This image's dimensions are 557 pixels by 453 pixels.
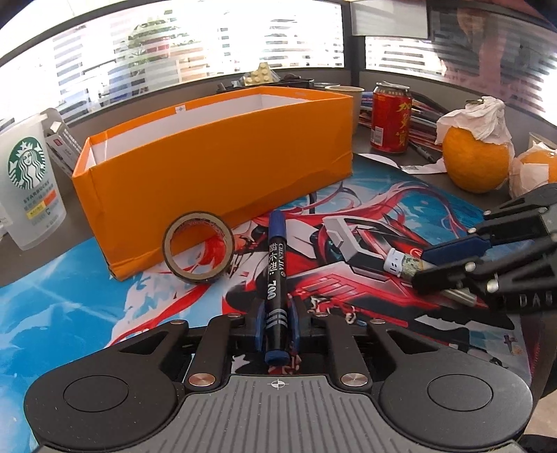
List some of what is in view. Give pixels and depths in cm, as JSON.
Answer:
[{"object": "open orange cardboard box", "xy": [216, 163], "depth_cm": 19.8}, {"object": "dark blue marker pen", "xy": [276, 275], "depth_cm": 15.9}, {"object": "printed blue-and-red desk mat", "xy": [70, 307], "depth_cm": 17.5}]

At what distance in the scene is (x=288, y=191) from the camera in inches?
10.19

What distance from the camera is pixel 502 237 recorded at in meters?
0.144

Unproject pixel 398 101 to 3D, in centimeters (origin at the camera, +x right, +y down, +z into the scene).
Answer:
(17.8, -20.8, 32.0)

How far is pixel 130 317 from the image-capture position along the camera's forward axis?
17.0cm

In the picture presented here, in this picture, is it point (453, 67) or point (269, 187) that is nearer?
point (269, 187)

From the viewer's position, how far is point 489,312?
0.145 meters

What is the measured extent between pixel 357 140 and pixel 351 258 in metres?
0.315

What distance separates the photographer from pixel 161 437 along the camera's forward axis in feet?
0.124

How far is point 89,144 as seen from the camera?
26.1 centimetres

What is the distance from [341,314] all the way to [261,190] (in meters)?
0.133

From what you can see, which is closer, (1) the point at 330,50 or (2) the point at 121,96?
(2) the point at 121,96

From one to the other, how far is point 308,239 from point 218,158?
0.340 feet

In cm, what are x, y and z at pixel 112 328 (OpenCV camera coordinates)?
(-12.8, 6.7, 16.1)

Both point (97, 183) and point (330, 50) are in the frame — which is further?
point (330, 50)

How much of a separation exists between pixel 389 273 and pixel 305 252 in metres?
0.071

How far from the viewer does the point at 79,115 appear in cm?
34.4

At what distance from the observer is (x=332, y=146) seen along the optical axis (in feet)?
0.875
